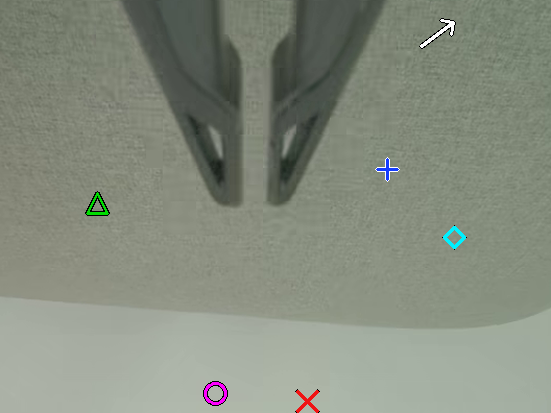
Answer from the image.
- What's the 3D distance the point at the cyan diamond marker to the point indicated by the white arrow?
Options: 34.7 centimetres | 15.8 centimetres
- 15.8 centimetres
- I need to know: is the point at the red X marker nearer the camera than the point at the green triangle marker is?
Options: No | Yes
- No
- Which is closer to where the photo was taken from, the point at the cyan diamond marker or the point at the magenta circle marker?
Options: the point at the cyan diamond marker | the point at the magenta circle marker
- the point at the cyan diamond marker
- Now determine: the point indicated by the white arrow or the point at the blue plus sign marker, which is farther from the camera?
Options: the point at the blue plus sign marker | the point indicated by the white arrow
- the point at the blue plus sign marker
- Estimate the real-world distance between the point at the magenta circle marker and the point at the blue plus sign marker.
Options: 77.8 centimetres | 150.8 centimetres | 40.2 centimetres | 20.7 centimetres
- 40.2 centimetres
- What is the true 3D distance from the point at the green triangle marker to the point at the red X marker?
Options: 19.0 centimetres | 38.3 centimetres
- 38.3 centimetres
